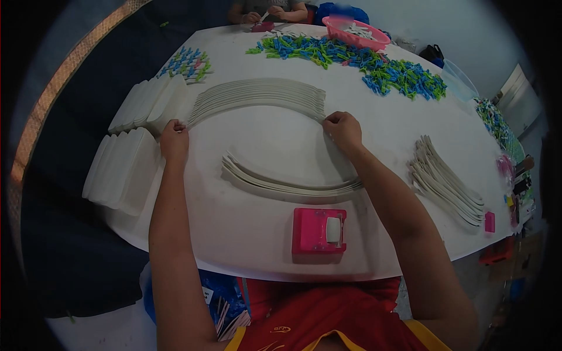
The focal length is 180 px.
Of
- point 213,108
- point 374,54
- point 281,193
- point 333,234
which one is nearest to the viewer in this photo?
point 333,234

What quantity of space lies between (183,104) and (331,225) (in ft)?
1.91

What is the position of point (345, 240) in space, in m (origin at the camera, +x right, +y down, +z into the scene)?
(0.146, 0.141, 0.366)

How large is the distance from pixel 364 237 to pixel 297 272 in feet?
0.56

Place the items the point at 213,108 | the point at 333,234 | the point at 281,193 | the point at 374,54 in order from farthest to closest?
the point at 374,54 > the point at 213,108 > the point at 281,193 > the point at 333,234

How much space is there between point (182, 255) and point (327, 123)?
453 millimetres

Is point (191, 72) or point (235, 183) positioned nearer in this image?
point (235, 183)

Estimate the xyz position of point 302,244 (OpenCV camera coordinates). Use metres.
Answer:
(0.044, 0.132, 0.336)

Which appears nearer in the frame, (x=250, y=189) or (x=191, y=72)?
(x=250, y=189)

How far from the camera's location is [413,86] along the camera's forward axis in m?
0.55

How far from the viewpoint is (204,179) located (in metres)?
0.42

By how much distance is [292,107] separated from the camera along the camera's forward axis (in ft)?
1.60

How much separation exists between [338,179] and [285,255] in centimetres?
21.6

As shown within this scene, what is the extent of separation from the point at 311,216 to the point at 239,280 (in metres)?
0.34

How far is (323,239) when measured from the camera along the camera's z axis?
33.8cm

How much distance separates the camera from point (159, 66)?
61.0cm

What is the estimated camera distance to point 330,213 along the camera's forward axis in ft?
1.18

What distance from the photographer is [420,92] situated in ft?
1.81

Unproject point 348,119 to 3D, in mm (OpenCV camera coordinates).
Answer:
(164, -141, 395)

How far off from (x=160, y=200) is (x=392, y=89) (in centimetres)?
85.1

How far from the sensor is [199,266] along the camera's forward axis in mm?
354

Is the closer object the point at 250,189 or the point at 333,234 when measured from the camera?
the point at 333,234

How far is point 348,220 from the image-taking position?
383 millimetres
